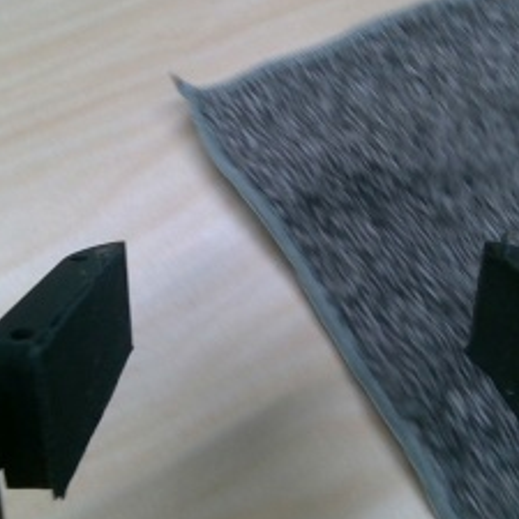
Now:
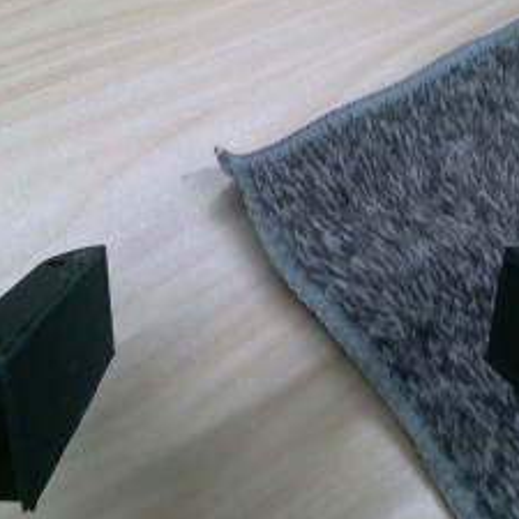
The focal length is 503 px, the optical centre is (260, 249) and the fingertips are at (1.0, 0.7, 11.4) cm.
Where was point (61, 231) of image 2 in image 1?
[93, 211]
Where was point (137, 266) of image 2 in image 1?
[149, 238]
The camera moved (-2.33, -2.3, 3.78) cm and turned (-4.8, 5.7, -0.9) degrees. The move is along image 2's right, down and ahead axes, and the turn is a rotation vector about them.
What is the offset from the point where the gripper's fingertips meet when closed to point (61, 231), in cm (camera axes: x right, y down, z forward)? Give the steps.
Same point in image 1: (93, 211)
Lens distortion: small
Corrected for the turn = (93, 211) rotated by (4.8, -5.7, 0.9) degrees = (34, 163)
Parallax in y = 163 - 231 = -68 px
Pixels from centre = 163 - 249 = -86 px
Depth = (focal length * move down - pixels from centre * move ahead) / parallax = (503 * (-2.3) - (-86) * 3.78) / (-68) = (-1156.9 - (-325.08)) / (-68) = -831.82 / (-68) = 12.2 cm
Right of the camera = (x - centre x) * depth / focal length = (61 - 260) * 12.2 / 503 = -4.8 cm
Down from the camera = (y - centre y) * depth / focal length = (231 - 249) * 12.2 / 503 = -0.4 cm
From the fingertips = (right, down, depth) - fingertips = (-4.8, -0.4, 12.2) - (1.0, 0.7, 11.4) = (-5.8, -1.1, 0.8) cm
Between the fingers? no
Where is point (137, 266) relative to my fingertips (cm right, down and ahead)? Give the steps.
Same point in image 1: (149, 238)
Lens distortion: small
Corrected for the turn = (149, 238) rotated by (4.8, -5.7, 0.9) degrees = (95, 193)
Parallax in y = 193 - 266 = -73 px
Pixels from centre = 193 - 249 = -56 px
Depth = (focal length * move down - pixels from centre * move ahead) / parallax = (503 * (-2.3) - (-56) * 3.78) / (-73) = (-1156.9 - (-211.68)) / (-73) = -945.22 / (-73) = 12.9 cm
Right of the camera = (x - centre x) * depth / focal length = (137 - 260) * 12.9 / 503 = -3.2 cm
Down from the camera = (y - centre y) * depth / focal length = (266 - 249) * 12.9 / 503 = 0.4 cm
From the fingertips = (right, down, depth) - fingertips = (-3.2, 0.4, 12.9) - (1.0, 0.7, 11.4) = (-4.2, -0.3, 1.5) cm
Between the fingers? no
